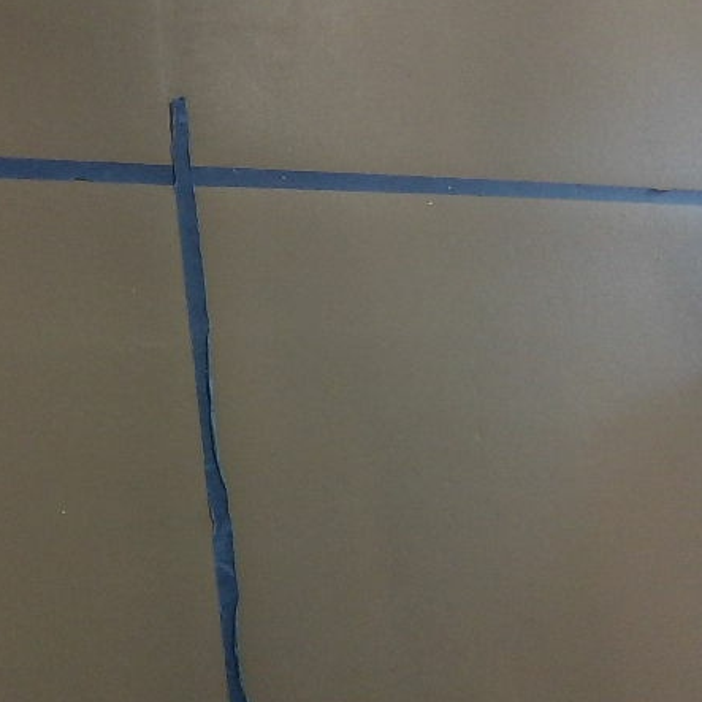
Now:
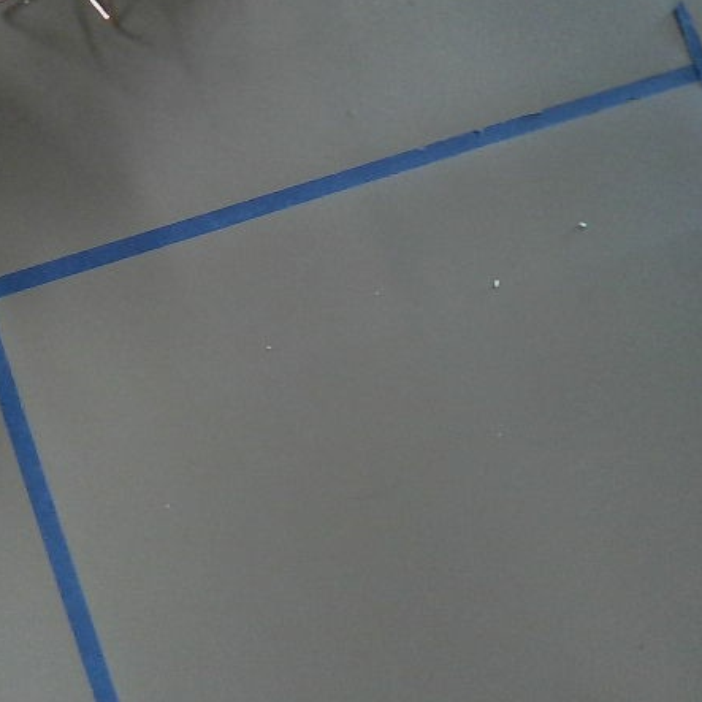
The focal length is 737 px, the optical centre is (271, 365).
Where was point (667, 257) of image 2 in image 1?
[57, 370]
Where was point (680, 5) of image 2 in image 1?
[181, 99]
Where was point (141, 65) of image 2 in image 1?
out of view
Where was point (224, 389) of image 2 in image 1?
out of view
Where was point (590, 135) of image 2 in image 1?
[10, 202]
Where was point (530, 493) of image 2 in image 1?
out of view
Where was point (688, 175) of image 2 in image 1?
[120, 283]
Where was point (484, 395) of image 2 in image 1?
out of view
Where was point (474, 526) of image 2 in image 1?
out of view
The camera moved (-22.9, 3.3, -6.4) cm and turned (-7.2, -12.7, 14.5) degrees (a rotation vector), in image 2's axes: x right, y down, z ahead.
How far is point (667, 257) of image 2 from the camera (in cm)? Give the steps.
Match in image 1: (57, 370)
Lens distortion: small
Corrected for the turn = (57, 370) rotated by (7.2, 12.7, -14.5) degrees = (220, 311)
Disparity in x = 220 - 667 = -447 px
Pixels from centre = 220 - 271 = -51 px
Depth = (focal length × move right - pixels from centre × move ahead) / disparity = (737 × (-22.9) - (-51) × (-6.4)) / (-447) = (-16877.3 - 326.4) / (-447) = -17203.7 / (-447) = 38.5 cm
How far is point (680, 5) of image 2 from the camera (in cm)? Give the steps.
Match in image 1: (181, 99)
Lens distortion: small
Corrected for the turn = (181, 99) rotated by (7.2, 12.7, -14.5) degrees = (265, 6)
Disparity in x = 265 - 680 = -415 px
Pixels from centre = 265 - 271 = -6 px
Depth = (focal length × move right - pixels from centre × move ahead) / disparity = (737 × (-22.9) - (-6) × (-6.4)) / (-415) = (-16877.3 - 38.4) / (-415) = -16915.7 / (-415) = 40.8 cm
